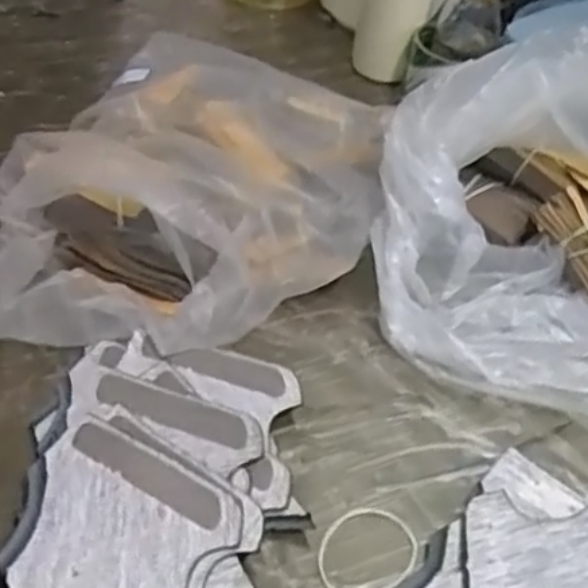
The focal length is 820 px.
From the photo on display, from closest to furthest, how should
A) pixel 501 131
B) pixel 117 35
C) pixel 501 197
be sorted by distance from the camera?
pixel 501 131 < pixel 501 197 < pixel 117 35

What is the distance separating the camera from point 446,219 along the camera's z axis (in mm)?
538

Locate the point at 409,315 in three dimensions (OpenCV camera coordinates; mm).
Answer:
(72, 12, 520)

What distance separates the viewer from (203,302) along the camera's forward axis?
0.491 m

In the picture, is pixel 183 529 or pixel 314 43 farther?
pixel 314 43

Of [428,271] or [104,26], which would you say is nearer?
[428,271]

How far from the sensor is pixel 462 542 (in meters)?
0.433

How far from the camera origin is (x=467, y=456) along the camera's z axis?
1.565 feet

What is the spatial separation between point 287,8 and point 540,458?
0.561 m

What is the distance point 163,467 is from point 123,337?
10.5 cm

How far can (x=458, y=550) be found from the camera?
42.9 centimetres

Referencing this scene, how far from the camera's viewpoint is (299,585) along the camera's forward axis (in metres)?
0.418

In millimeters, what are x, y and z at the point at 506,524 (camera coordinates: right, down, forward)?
(108, 116, 440)

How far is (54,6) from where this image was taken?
0.810 m

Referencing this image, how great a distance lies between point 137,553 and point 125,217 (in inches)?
9.28

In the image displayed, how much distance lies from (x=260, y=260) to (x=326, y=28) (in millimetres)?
402

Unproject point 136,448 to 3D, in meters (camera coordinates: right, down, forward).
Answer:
(-0.081, 0.078, 0.433)

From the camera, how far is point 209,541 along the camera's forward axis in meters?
0.407

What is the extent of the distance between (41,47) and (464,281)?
18.62 inches

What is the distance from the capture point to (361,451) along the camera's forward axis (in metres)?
0.477

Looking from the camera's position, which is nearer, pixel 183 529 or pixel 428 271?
pixel 183 529

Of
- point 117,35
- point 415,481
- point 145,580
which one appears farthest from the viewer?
point 117,35

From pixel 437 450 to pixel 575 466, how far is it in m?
0.078
